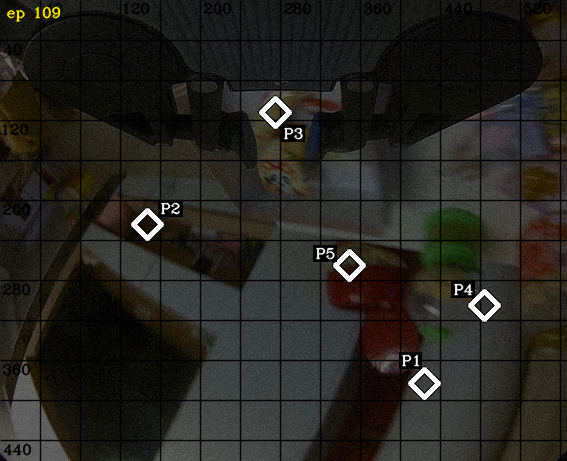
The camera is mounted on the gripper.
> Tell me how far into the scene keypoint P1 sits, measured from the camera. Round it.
20 in
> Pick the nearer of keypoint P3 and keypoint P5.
keypoint P3
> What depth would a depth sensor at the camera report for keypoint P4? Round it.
20 in
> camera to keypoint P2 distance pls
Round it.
76 in
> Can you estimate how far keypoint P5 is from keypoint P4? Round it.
15 in
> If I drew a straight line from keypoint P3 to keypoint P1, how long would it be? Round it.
26 in
